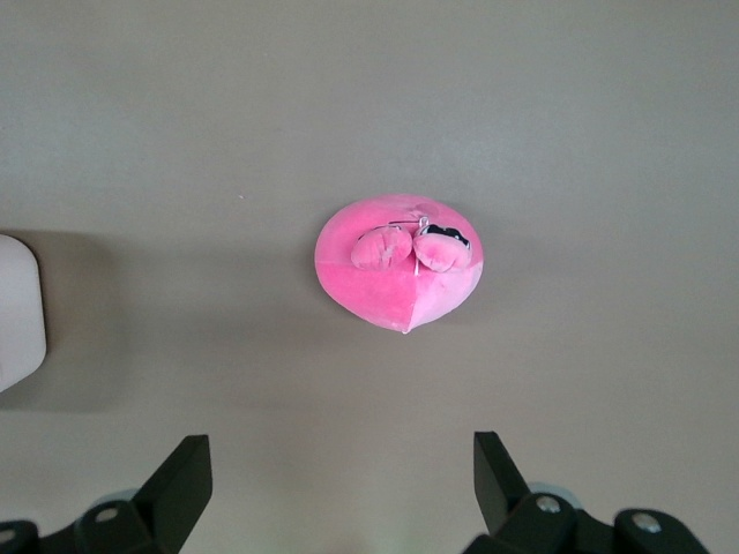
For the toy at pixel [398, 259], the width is 17.5 cm.
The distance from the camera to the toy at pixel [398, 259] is 40.5 cm.
